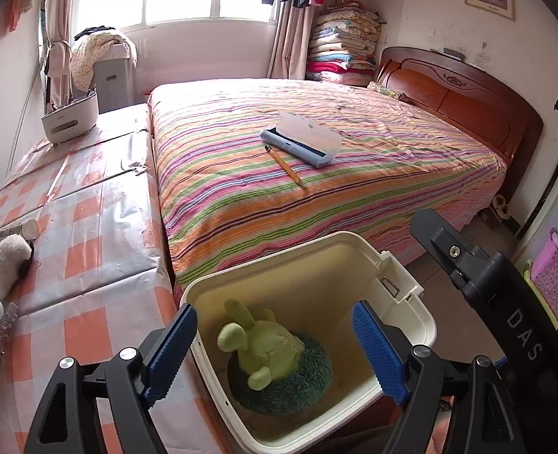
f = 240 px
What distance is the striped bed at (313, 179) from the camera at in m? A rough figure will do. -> roughly 0.37 metres
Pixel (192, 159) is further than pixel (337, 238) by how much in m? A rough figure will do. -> roughly 0.12 metres
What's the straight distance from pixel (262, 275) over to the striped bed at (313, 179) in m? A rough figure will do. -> roughly 0.20 metres
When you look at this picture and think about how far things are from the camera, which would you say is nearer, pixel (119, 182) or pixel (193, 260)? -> pixel (193, 260)
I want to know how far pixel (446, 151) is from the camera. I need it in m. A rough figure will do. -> roughly 0.72 metres
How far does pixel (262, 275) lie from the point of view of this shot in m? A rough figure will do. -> roughly 0.24 metres
